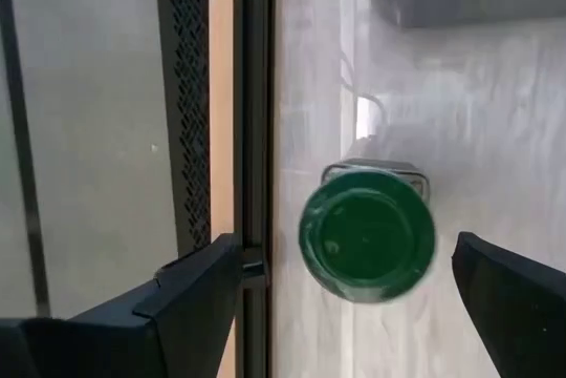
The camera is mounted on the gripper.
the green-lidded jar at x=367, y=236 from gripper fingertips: 0.011 meters
